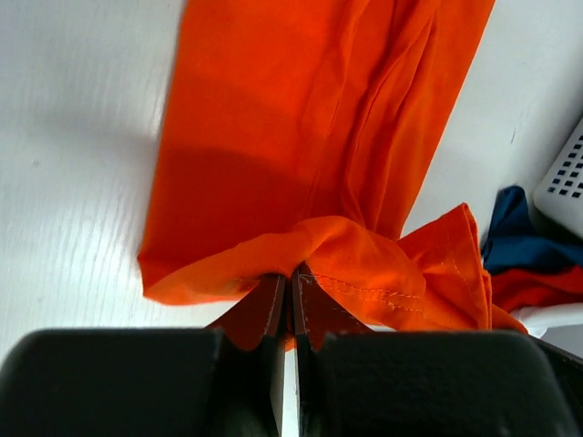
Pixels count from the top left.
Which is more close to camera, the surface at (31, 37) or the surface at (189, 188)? It's the surface at (31, 37).
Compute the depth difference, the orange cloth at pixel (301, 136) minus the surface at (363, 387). The orange cloth at pixel (301, 136) is 20.8 cm farther back.
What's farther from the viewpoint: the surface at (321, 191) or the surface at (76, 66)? The surface at (321, 191) is further away.
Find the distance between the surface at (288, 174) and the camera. I'd estimate 24.4 cm.
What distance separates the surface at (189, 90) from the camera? 19.9 cm, roughly.
